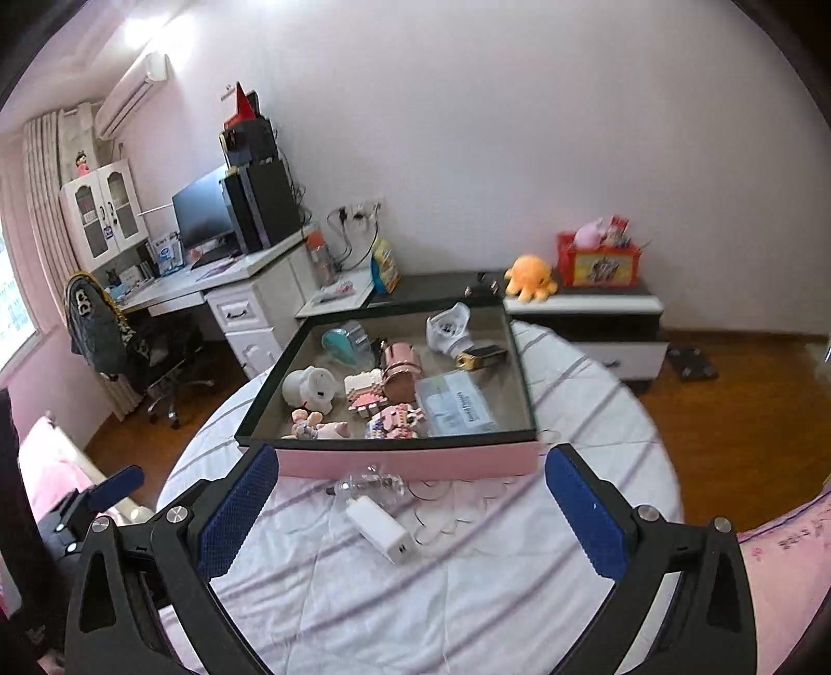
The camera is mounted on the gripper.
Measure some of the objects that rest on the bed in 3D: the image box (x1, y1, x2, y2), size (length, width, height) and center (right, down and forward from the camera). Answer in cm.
1. white power adapter: [345, 495, 416, 563], [5.3, 2.4, 3.4], [-2.6, 14.6, 20.9] cm

